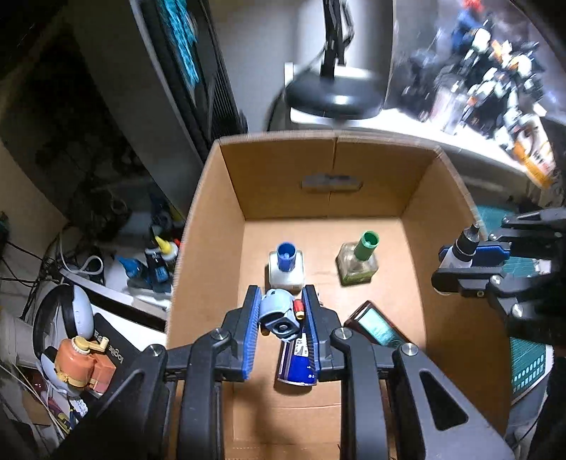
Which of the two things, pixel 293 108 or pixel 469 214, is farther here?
pixel 293 108

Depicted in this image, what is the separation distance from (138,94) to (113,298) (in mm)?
331

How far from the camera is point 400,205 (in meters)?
0.31

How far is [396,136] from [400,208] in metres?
0.12

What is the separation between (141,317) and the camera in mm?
287

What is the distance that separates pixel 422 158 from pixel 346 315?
0.23m

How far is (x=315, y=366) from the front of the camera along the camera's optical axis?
6.8 cm

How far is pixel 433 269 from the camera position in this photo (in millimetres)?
225

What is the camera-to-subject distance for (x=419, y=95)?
0.764ft

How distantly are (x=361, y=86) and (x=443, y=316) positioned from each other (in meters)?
0.34

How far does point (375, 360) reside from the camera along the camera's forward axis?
6.7cm

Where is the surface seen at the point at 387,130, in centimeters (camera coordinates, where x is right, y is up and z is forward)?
(14.6, 15.0, 25.4)

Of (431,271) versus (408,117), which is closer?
(431,271)

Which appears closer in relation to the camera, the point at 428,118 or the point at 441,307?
the point at 441,307

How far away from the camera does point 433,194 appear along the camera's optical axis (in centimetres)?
21.9

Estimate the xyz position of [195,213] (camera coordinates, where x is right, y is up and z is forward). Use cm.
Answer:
(-7.5, 2.1, 17.8)

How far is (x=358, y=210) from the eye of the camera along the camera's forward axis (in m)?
0.33
